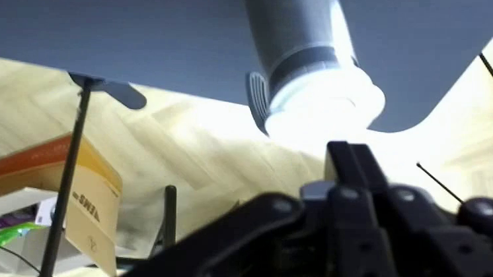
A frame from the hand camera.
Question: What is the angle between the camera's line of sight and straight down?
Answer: 46 degrees

